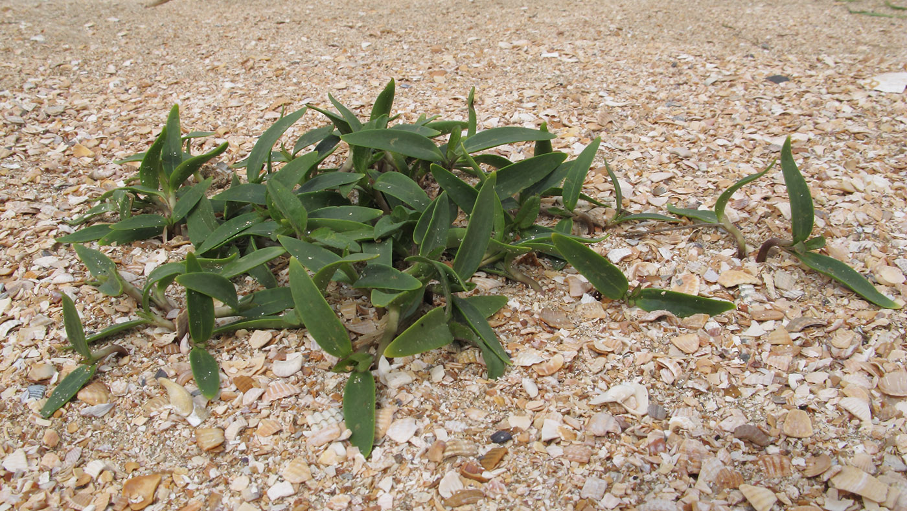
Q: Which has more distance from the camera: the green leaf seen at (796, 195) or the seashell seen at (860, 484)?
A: the green leaf
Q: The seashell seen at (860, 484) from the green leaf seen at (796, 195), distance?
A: 14.0 centimetres
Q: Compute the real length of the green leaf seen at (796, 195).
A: 4.9 centimetres
